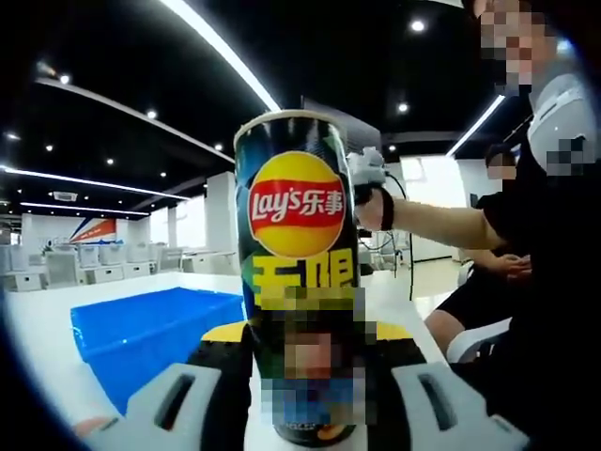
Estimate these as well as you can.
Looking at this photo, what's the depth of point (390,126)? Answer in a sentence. Relative to the camera, point (390,126) sits at a depth of 3221 millimeters.
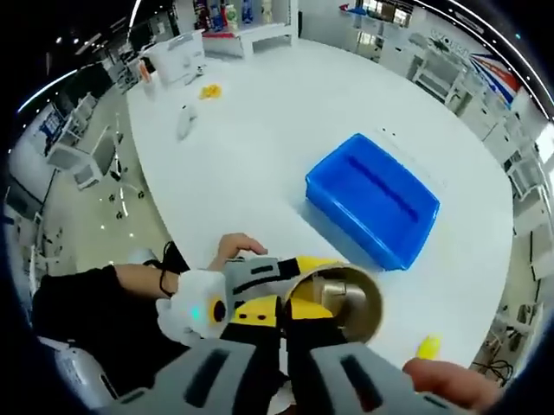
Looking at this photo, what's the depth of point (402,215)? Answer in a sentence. Relative to the camera, point (402,215) sits at a depth of 332 millimeters.
